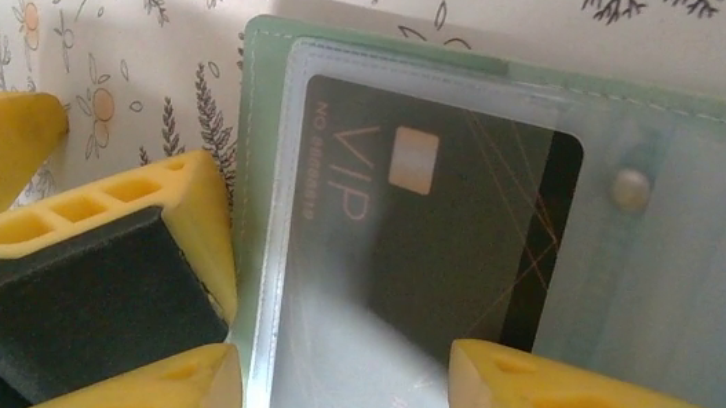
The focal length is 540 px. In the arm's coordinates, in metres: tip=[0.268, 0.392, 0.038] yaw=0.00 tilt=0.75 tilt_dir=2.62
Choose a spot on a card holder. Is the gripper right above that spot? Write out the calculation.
Card holder: at (605, 206)
Going straight down, the gripper lands at: (394, 336)
Gap right in the image ≈ 0.037 m
Gap up in the image ≈ 0.029 m
Image right, in the arm's axes = (cos(yaw), sin(yaw)) = (cos(0.00), sin(0.00)) = (1.000, 0.000)
Image up, in the arm's axes = (-sin(yaw), cos(yaw)) = (0.000, 1.000)
Move = gap right * image right + gap up * image up = 0.037 * (1.000, 0.000) + 0.029 * (0.000, 1.000) = (0.037, 0.029) m
New position = tip + move = (0.268, 0.392) + (0.037, 0.029) = (0.305, 0.421) m
Distance to move = sqrt(0.037^2 + 0.029^2) = 0.047 m
Lined up (within 0.02 m)? 0.047 >= 0.02, so no
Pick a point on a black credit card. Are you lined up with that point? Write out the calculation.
Black credit card: at (431, 208)
Going straight down, the gripper lands at: (394, 336)
Gap right in the image ≈ 0.009 m
Gap up in the image ≈ 0.026 m
Image right, in the arm's axes = (cos(yaw), sin(yaw)) = (cos(0.00), sin(0.00)) = (1.000, 0.000)
Image up, in the arm's axes = (-sin(yaw), cos(yaw)) = (0.000, 1.000)
Move = gap right * image right + gap up * image up = 0.009 * (1.000, 0.000) + 0.026 * (0.000, 1.000) = (0.009, 0.026) m
New position = tip + move = (0.268, 0.392) + (0.009, 0.026) = (0.277, 0.418) m
Distance to move = sqrt(0.009^2 + 0.026^2) = 0.028 m
Lined up (within 0.02 m)? 0.028 >= 0.02, so no
